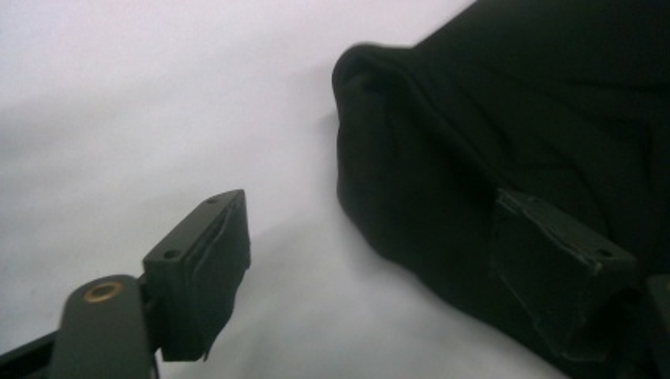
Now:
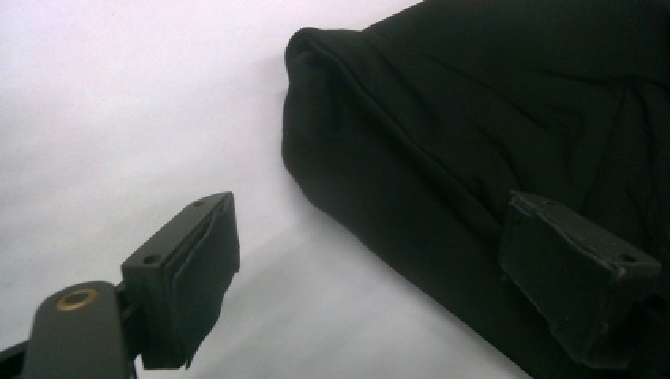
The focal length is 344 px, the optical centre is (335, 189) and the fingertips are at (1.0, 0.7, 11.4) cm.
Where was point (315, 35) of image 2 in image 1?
[374, 51]
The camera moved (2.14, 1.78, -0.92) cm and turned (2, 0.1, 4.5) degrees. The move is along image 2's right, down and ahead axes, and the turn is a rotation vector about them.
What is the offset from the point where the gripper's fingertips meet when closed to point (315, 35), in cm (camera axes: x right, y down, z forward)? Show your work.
In image 1: (374, 51)
Lens distortion: small
With the camera's turn undone = (374, 51) rotated by (-2, -0.1, -4.5) degrees = (363, 62)
Parallax in x = 363 − 315 = 48 px
Pixels from centre = 363 − 335 = 28 px
Depth = (focal length × move right − pixels from centre × move ahead) / parallax = (344 × 2.14 − 28 × (-0.92)) / 48 = (736.16 − (-25.76)) / 48 = 761.92 / 48 = 15.9 cm
Right of the camera = (x − centre x) × depth / focal length = (315 − 335) × 15.9 / 344 = -0.9 cm
Down from the camera = (y − centre y) × depth / focal length = (35 − 189) × 15.9 / 344 = -7.1 cm
From the fingertips = (right, down, depth) − fingertips = (-0.9, -7.1, 15.9) − (1.0, 0.7, 11.4) = (-1.9, -7.8, 4.5) cm
Would closing now pinch that exact spot? no
